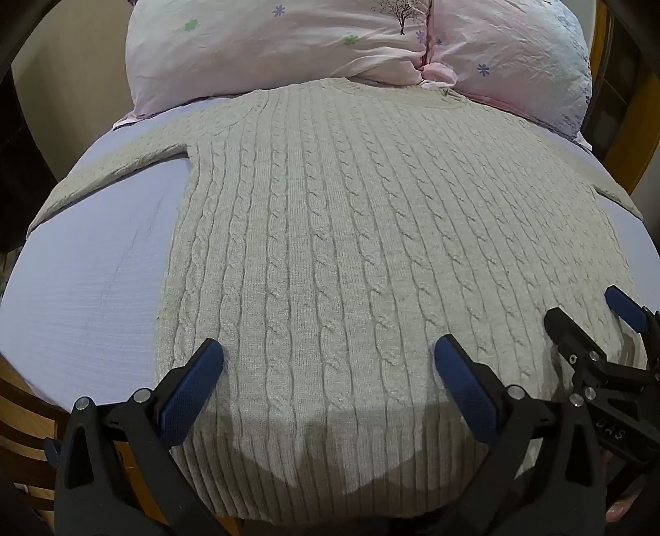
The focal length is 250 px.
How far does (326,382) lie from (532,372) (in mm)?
104

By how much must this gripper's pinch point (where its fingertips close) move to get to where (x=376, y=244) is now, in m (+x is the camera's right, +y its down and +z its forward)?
(0.027, -0.049, 0.005)

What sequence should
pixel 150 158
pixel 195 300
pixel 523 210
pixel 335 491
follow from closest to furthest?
1. pixel 335 491
2. pixel 195 300
3. pixel 523 210
4. pixel 150 158

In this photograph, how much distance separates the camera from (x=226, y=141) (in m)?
0.20

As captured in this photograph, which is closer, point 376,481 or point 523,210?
point 376,481

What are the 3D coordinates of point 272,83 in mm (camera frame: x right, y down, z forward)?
(-77, -269, 288)

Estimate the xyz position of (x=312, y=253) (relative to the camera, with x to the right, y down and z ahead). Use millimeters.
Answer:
(-7, -9, 133)

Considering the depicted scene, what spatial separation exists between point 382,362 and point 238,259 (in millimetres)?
89

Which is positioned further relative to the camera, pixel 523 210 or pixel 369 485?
pixel 523 210

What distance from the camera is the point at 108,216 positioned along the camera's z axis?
160 mm

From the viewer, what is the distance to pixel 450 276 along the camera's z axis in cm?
12.4

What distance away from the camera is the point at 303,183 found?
162mm

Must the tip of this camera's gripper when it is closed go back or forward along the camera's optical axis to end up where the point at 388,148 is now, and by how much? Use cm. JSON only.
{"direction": "forward", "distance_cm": 5.6}

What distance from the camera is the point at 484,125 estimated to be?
0.784 ft

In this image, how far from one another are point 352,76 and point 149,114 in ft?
1.12

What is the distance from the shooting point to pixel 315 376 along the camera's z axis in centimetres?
10.1

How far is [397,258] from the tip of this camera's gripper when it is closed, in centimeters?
5.6

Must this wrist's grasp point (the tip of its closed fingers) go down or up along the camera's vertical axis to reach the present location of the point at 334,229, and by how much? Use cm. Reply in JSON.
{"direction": "up", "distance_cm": 5.8}

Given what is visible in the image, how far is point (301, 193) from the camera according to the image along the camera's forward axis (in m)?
0.16

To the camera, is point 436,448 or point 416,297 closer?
point 436,448

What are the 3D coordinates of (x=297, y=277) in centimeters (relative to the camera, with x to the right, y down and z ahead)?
(-1.4, 0.3, 12.6)

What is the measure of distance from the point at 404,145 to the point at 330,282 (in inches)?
5.69

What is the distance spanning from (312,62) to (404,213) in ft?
0.95

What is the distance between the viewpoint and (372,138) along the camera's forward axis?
19.4cm

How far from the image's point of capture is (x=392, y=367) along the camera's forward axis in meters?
0.10

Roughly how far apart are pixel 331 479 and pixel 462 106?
16.59 inches

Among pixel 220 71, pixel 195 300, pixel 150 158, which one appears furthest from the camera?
pixel 220 71
